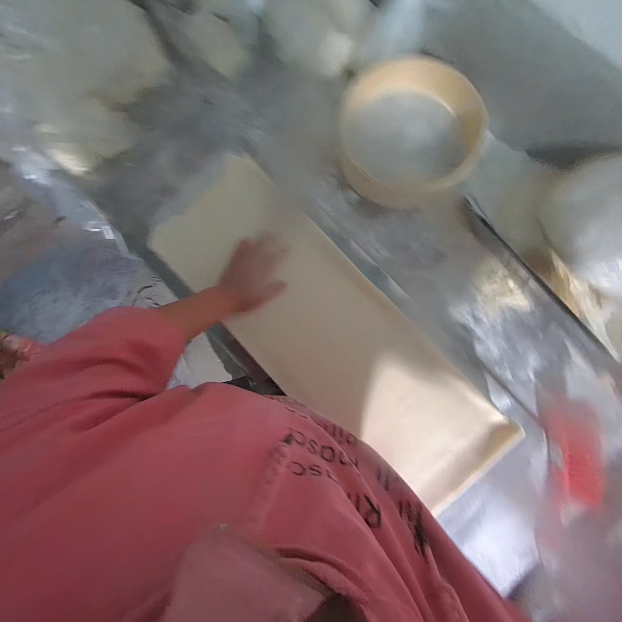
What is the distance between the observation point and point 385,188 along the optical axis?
0.62 m

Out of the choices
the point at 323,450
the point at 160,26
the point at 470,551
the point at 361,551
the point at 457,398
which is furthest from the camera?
the point at 160,26

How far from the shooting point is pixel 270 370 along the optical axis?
0.48 metres

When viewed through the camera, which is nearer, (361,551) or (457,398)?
(361,551)

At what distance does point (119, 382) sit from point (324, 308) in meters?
0.33

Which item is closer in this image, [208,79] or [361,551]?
[361,551]

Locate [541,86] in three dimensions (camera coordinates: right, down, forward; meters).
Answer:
(0.471, -0.458, 0.534)

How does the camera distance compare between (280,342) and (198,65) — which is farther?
(198,65)

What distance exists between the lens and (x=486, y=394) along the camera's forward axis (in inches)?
21.57

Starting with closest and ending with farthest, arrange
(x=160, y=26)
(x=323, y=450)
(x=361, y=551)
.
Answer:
1. (x=361, y=551)
2. (x=323, y=450)
3. (x=160, y=26)

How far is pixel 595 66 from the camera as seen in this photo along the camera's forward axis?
0.44 m

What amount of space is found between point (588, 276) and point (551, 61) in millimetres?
417

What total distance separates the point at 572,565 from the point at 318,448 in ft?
1.99

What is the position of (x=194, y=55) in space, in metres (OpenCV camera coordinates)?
(-0.275, -0.603, 0.618)

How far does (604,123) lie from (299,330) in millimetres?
648

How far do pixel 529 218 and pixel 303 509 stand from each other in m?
0.69

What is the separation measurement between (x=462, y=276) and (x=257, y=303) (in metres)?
0.45

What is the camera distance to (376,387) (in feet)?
1.55

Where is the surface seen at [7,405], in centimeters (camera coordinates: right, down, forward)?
(-22.8, 7.1, 19.6)

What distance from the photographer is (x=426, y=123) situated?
0.60 m

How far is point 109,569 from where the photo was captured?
123 mm

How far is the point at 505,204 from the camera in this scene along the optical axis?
0.58 metres

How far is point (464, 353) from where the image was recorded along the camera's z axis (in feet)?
1.86
